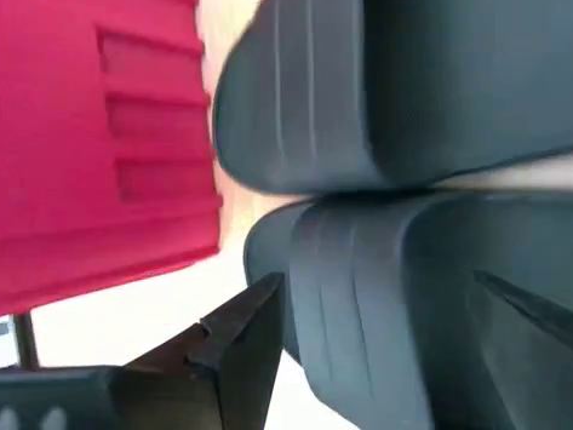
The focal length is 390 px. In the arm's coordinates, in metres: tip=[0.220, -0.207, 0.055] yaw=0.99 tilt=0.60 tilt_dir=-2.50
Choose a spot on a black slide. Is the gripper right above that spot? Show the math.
Black slide: pixel (390, 91)
Where the gripper would land: (393, 275)
Gap right in the picture: about -0.012 m
Gap up in the picture: about 0.057 m
Picture right, in the arm's axes = (cos(yaw), sin(yaw)) = (cos(0.99), sin(0.99)) = (0.549, 0.836)
Picture up, in the arm's axes = (-sin(yaw), cos(yaw)) = (-0.836, 0.549)
Move = gap right * picture right + gap up * picture up = -0.012 * (0.549, 0.836) + 0.057 * (-0.836, 0.549) = (-0.054, 0.021) m
Goal = tip + move = (0.220, -0.207) + (-0.054, 0.021) = (0.166, -0.186) m
Length of the move = sqrt((-0.054)^2 + 0.021^2) = 0.058 m
Lined up (within 0.02 m)? 0.058 >= 0.02, so no
